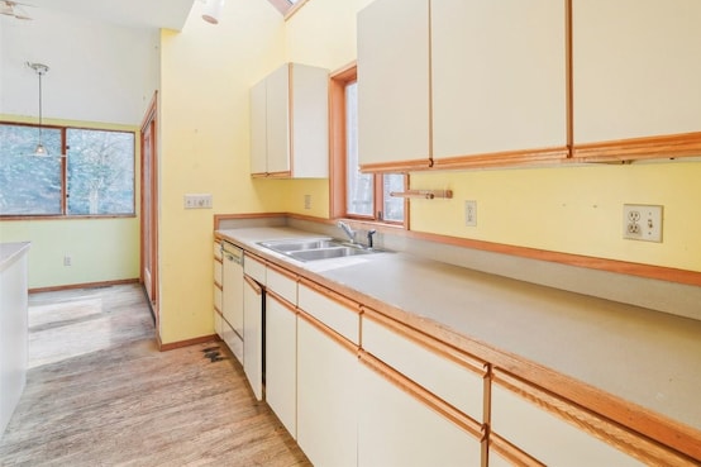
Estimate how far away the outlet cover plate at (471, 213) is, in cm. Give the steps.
Edge pixels: (471, 200), (471, 227)
Physical span: about 12.1 cm
Span in the image = 227 - 200 = 27 px
Focal length: about 370 px
Depth = focal length * physical span / span in the image = 370 * 12.1 / 27 = 165.8 cm
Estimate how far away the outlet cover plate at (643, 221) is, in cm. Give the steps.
Edge pixels: (623, 223), (663, 223)
Physical span: about 11.9 cm
Span in the image = 663 - 623 = 40 px
Depth = focal length * physical span / span in the image = 370 * 11.9 / 40 = 110.1 cm
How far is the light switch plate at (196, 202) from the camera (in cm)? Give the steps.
Edge pixels: (183, 201), (212, 200)
Physical span: about 23.5 cm
Span in the image = sqrt((212 - 183)^2 + (201 - 200)^2) = 29 px
Depth = focal length * physical span / span in the image = 370 * 23.5 / 29 = 299.8 cm
